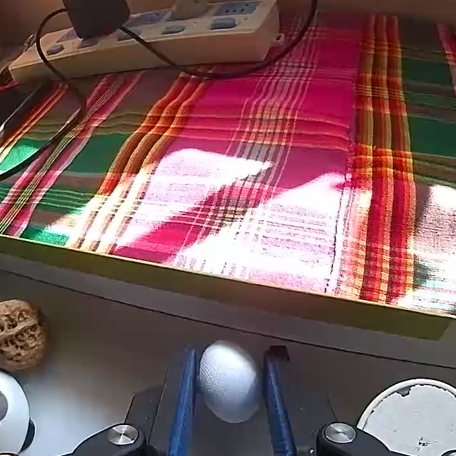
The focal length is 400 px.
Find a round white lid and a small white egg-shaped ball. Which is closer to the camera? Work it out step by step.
Round white lid: at (422, 420), depth: about 8.4 cm
Small white egg-shaped ball: at (228, 381), depth: about 10.9 cm
Depths: 8.4 < 10.9
Closer: round white lid
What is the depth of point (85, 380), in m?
0.142
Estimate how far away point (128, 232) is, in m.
0.183
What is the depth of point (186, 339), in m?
0.145
